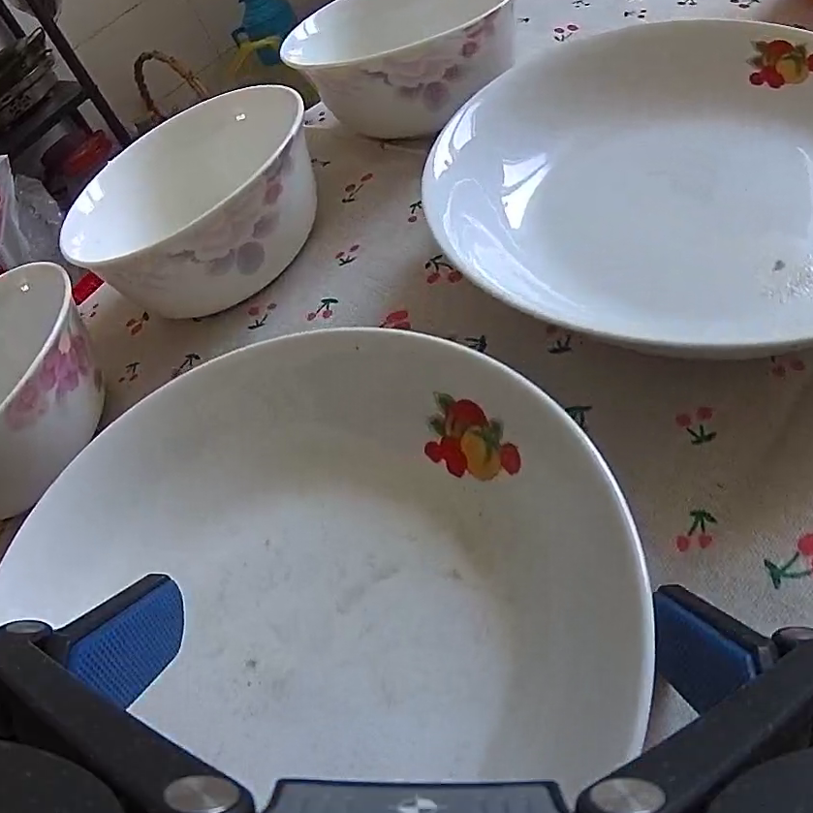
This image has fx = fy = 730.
1. Pick the flowered bowl at pixel (x=400, y=49) as your reference: is the plate at pixel (x=707, y=190) to the left or to the right in the frame?
A. right
B. left
A.
2. Moving the plate at pixel (x=707, y=190) toward the flowered bowl at pixel (x=400, y=49): up or down, as seen in the picture?
A. up
B. down
A.
3. Toward which side of the frame must the fruit motif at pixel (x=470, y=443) be moved to get to the plate at pixel (x=707, y=190)? Pick left or right.
A. right
B. left
A.
